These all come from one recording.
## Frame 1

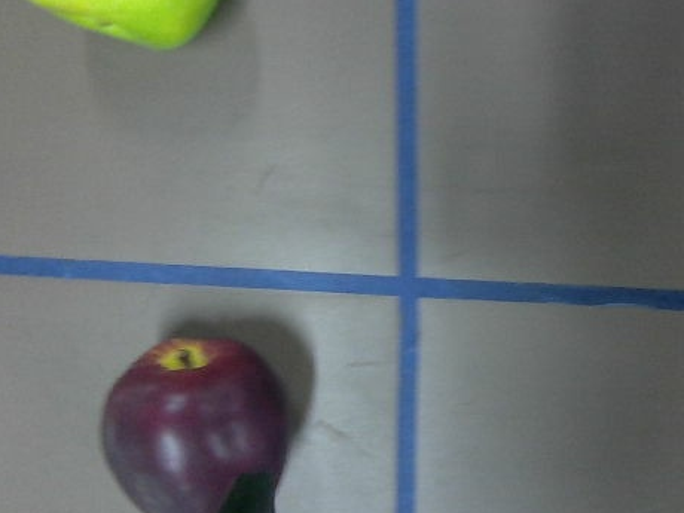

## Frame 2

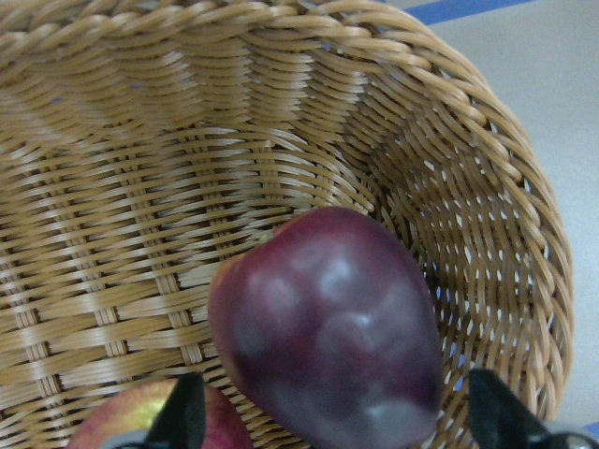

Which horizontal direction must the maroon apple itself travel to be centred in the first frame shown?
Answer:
Right
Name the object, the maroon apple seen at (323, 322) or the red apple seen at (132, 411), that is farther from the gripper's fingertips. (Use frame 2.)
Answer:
The red apple
